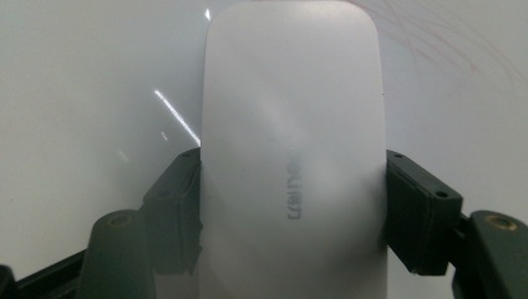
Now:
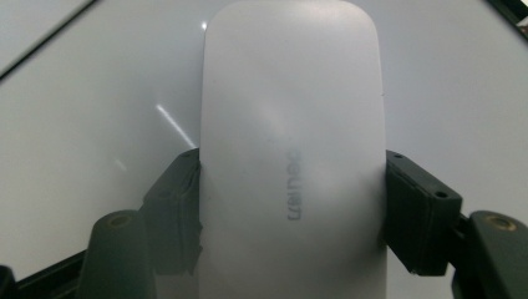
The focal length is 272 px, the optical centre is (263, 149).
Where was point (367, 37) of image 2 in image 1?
moved
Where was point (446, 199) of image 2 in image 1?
on the gripper
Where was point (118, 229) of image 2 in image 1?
on the gripper
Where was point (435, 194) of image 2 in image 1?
on the gripper
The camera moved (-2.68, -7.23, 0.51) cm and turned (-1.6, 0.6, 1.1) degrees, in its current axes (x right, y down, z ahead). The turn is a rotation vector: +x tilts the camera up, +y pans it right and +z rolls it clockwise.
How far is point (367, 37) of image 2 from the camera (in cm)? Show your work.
Same point in image 1: it moved, so can't triangulate
Depth by eye ≈ 9.2 cm
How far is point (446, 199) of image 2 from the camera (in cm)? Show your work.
Same point in image 1: it moves with the camera, so can't triangulate
Depth by eye ≈ 6.7 cm
